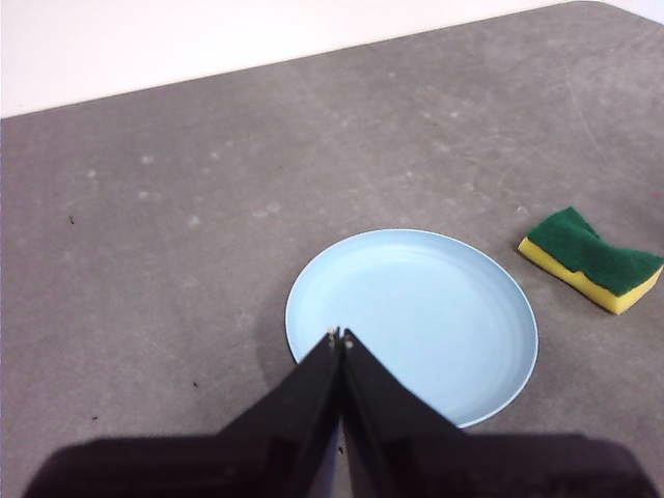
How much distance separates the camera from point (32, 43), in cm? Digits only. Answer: 61.5
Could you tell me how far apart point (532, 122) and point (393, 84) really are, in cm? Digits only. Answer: 21.6
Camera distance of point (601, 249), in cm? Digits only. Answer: 42.1
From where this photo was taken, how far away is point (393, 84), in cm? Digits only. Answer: 73.3
